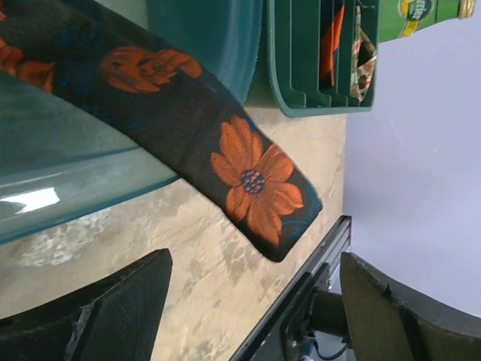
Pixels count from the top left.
sideways move to the green divided tray @ (x=285, y=57)	1.7 cm to the right
the green divided tray @ (x=285, y=57) distance along gripper axis	13.2 cm
